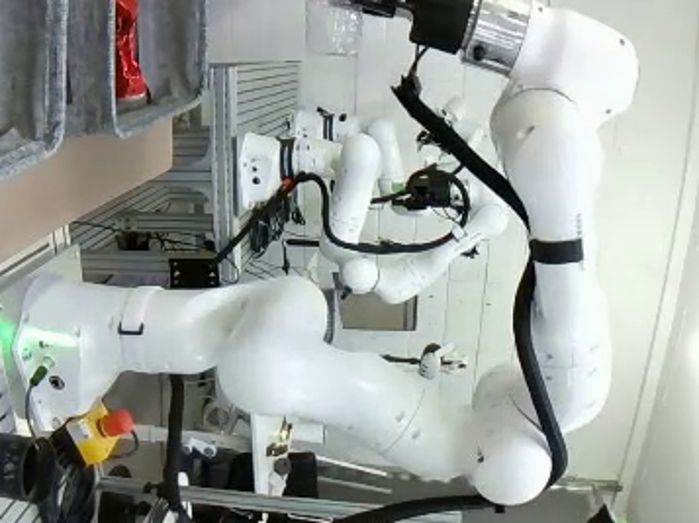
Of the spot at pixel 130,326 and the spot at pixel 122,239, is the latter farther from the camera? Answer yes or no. yes
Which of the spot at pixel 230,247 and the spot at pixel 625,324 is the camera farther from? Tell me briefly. the spot at pixel 625,324
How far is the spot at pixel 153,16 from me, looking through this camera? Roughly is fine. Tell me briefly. Looks like 877 millimetres.
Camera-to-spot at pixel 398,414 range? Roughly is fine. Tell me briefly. Around 808 millimetres.
